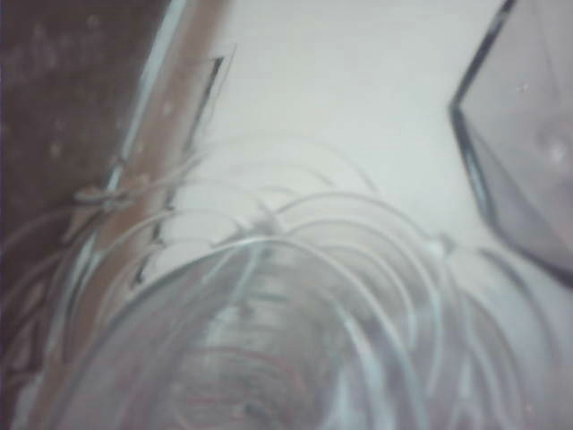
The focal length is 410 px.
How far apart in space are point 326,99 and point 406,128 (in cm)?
7.2

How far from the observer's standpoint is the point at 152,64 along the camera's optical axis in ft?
1.534

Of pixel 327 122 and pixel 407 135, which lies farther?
pixel 327 122

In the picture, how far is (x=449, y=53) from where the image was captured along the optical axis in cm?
20.6

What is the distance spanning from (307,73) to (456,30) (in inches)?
4.20

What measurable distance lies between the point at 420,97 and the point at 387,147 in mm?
30

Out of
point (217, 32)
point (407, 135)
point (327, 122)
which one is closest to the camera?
point (407, 135)

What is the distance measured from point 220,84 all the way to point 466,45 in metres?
0.231

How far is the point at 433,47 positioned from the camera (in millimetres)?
216

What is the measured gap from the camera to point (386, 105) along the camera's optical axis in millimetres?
225

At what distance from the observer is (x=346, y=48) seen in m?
0.265

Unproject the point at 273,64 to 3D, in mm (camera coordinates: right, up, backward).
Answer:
(-16, 120, -321)

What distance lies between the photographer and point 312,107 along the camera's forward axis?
271mm

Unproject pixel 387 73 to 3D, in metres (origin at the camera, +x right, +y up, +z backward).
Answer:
(0.053, 0.082, -0.233)

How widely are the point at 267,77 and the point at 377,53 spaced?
106mm

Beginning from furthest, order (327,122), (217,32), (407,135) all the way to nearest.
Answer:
(217,32) > (327,122) > (407,135)

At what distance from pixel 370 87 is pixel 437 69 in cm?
4.2

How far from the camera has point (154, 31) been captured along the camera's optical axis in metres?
0.465

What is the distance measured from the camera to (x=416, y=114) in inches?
8.16

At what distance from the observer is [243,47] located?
0.362 m

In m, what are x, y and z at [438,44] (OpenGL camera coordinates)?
(0.075, 0.090, -0.214)
